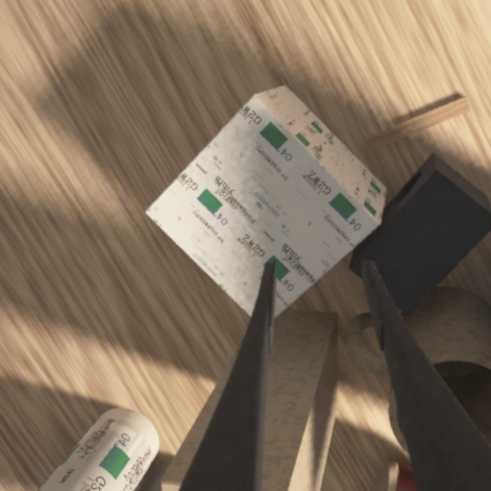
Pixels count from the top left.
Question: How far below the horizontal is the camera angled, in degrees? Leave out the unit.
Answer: 66

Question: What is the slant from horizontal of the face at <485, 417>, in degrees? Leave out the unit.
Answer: 89

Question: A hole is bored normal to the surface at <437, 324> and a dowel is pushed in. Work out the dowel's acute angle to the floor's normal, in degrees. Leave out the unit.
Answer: 89

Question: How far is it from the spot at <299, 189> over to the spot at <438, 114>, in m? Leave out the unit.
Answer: 0.114

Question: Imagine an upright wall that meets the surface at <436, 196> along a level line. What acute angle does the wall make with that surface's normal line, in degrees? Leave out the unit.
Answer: 0

